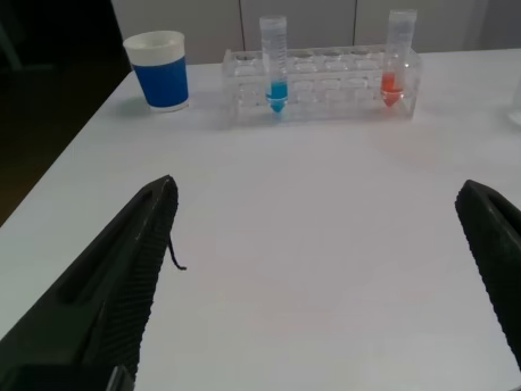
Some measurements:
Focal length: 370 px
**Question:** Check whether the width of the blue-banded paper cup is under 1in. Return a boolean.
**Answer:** false

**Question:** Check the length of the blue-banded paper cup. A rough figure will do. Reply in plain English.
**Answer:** 4in.

